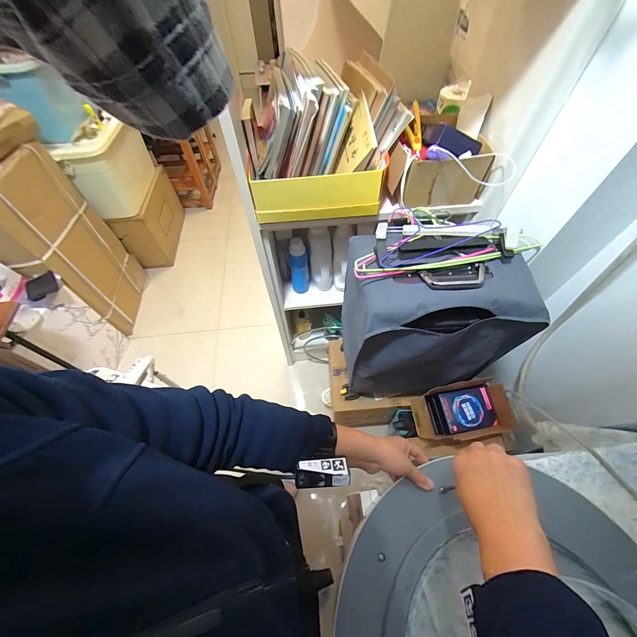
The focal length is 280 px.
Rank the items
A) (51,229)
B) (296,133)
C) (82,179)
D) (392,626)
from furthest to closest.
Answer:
1. (82,179)
2. (51,229)
3. (296,133)
4. (392,626)

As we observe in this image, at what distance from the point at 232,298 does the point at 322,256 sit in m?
0.900

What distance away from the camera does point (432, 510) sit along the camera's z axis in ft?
1.395

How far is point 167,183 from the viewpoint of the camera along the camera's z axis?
181.0 centimetres

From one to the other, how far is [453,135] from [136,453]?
2.821ft

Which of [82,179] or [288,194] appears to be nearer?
[288,194]

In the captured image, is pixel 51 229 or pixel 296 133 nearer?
pixel 296 133

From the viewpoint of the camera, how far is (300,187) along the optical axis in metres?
0.642

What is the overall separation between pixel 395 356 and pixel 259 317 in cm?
107.4

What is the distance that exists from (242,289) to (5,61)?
1197 millimetres

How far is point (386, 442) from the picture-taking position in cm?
42.4

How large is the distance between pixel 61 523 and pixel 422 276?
621 millimetres

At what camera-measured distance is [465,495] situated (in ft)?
1.018

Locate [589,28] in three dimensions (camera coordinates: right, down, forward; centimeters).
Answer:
(44.9, -48.3, 46.2)

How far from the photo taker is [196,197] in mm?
1992

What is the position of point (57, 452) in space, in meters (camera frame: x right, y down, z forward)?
(-0.168, 0.086, 0.185)

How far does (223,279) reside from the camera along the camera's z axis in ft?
6.079

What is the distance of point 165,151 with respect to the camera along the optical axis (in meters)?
1.957

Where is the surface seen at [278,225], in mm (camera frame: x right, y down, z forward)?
(-106, -245, 741)

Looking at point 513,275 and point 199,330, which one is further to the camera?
point 199,330

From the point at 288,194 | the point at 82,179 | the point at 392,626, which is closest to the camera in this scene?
the point at 392,626

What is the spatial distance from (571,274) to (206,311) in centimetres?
163.7

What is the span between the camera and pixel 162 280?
5.813ft
